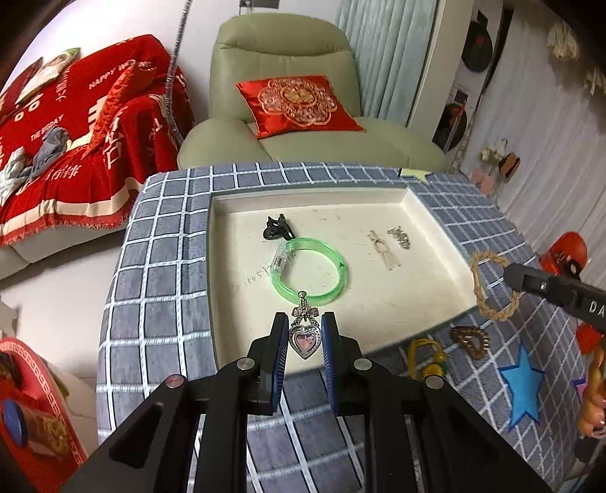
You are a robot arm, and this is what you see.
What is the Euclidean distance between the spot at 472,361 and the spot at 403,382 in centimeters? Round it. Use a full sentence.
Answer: As the crow flies, the spot at 472,361 to the spot at 403,382 is 21 centimeters.
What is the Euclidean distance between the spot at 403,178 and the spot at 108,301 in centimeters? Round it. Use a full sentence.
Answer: As the crow flies, the spot at 403,178 to the spot at 108,301 is 51 centimeters.
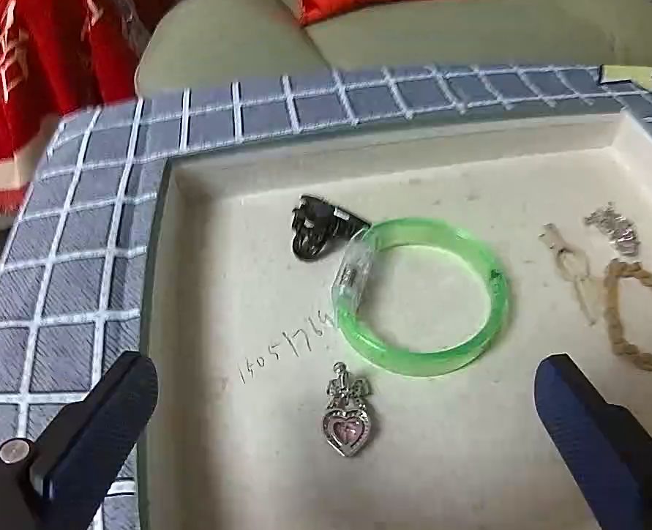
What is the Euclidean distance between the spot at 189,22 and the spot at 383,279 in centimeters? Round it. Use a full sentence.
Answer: As the crow flies, the spot at 189,22 to the spot at 383,279 is 56 centimeters.
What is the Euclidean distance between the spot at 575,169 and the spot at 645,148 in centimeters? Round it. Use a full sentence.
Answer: As the crow flies, the spot at 575,169 to the spot at 645,148 is 5 centimeters.
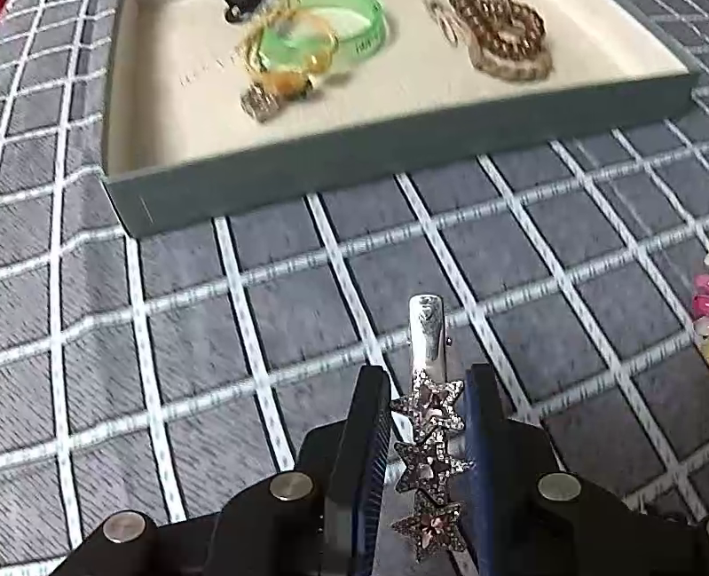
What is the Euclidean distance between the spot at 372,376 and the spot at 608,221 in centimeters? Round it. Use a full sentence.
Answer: As the crow flies, the spot at 372,376 to the spot at 608,221 is 15 centimeters.
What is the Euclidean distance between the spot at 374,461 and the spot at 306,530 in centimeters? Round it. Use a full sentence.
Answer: As the crow flies, the spot at 374,461 to the spot at 306,530 is 2 centimeters.
